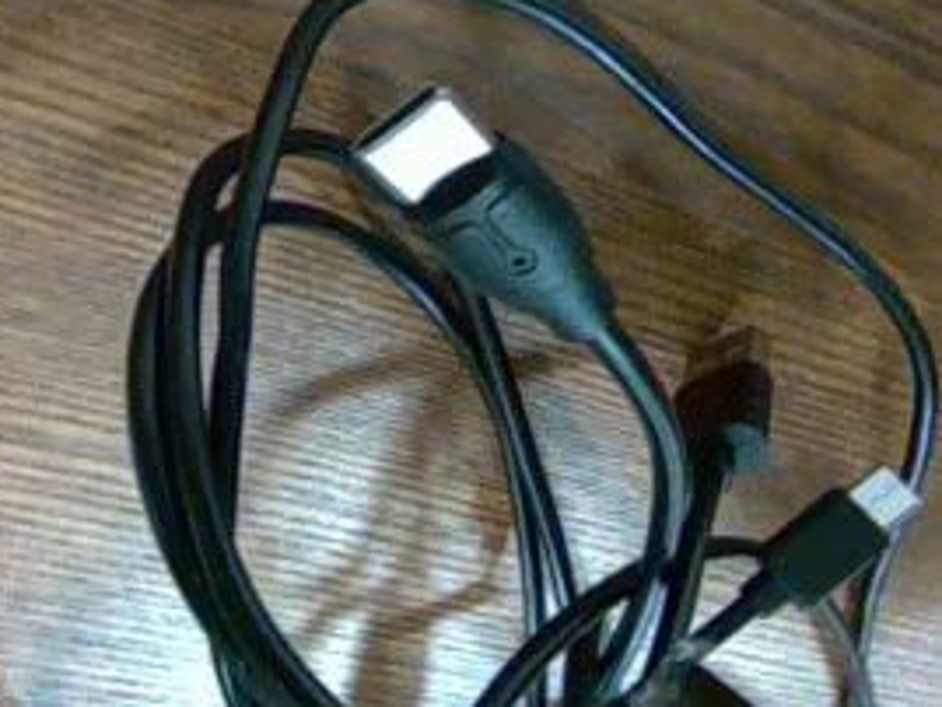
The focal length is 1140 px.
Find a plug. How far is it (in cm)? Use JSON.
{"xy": [485, 204], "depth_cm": 12.8}
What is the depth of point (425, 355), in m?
0.164
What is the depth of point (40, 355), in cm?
14.9
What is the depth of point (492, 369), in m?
0.164
